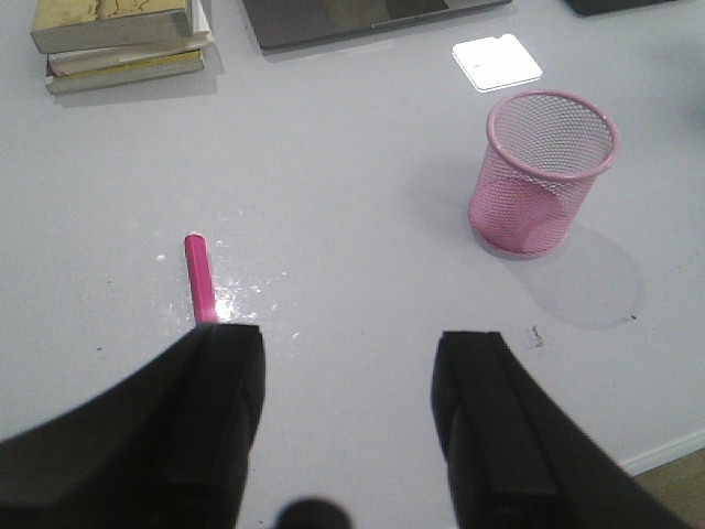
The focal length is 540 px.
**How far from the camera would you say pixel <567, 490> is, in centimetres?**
The camera is separated from pixel <567, 490> by 7.0 cm.

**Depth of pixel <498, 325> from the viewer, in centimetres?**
The depth of pixel <498, 325> is 39.7 cm.

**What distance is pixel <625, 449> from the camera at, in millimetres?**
Pixel <625, 449> appears at a camera distance of 348 mm.

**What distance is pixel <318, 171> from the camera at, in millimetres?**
The range from the camera to pixel <318, 171> is 486 mm.

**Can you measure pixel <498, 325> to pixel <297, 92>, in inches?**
A straight line from pixel <498, 325> to pixel <297, 92> would be 12.1 in long.

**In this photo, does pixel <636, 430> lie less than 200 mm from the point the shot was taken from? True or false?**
False.

